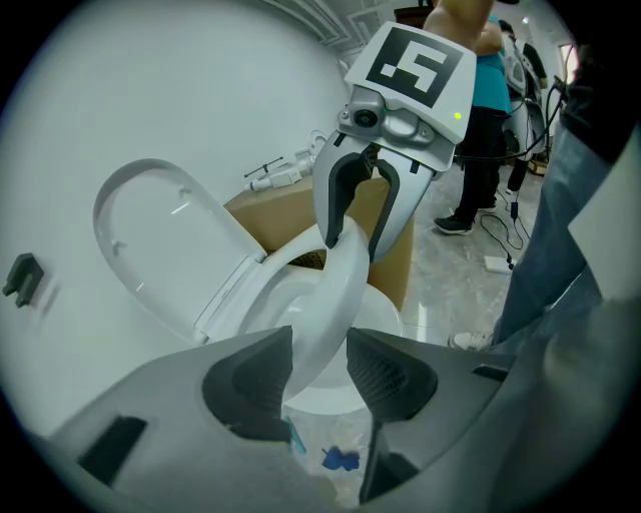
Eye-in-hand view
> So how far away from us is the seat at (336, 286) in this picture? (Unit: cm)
12.1 cm
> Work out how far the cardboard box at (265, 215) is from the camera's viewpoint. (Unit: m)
0.470 m
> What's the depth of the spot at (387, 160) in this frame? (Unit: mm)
102 mm
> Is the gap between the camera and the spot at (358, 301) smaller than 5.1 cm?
no
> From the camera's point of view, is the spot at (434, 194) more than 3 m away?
no
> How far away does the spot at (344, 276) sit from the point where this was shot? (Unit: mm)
122 mm
